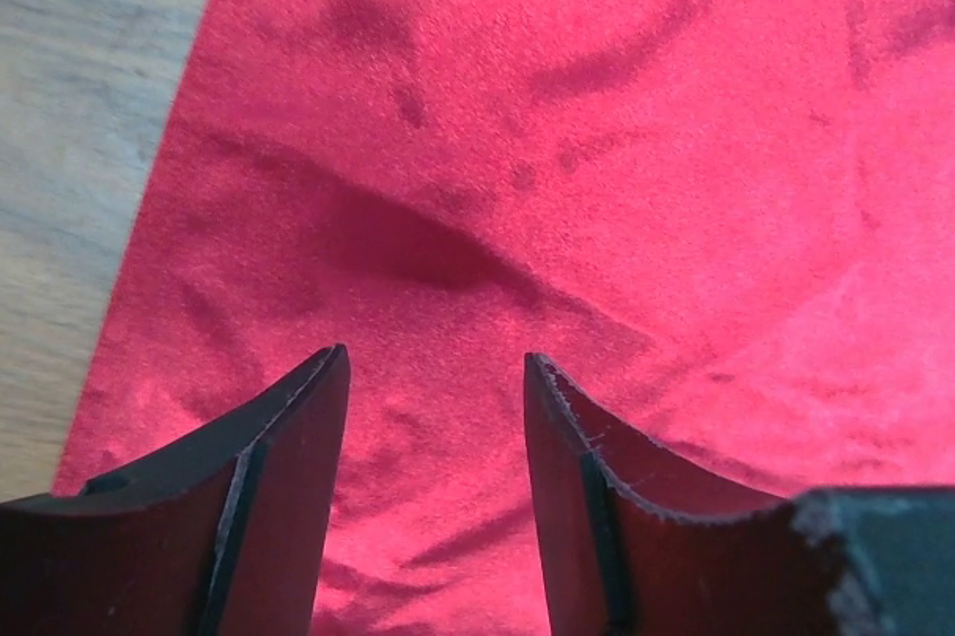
<question>How far apart are the fingertips and the cloth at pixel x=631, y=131 (centimeters)?</question>
<answer>8 cm</answer>
